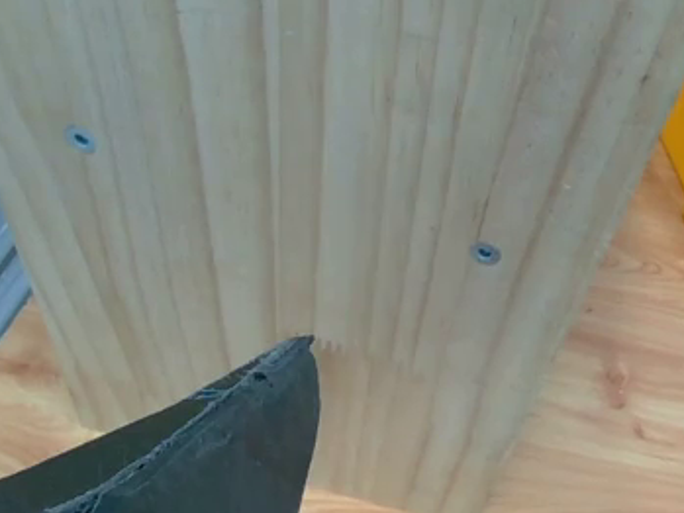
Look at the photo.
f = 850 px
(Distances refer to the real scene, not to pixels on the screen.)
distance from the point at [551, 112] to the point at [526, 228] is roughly 5 centimeters
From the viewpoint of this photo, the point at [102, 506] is 8 centimeters away.
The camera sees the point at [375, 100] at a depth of 23 centimeters.
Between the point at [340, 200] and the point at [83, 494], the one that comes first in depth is the point at [83, 494].
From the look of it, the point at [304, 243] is 29 centimeters from the camera.
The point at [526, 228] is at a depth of 25 centimeters.
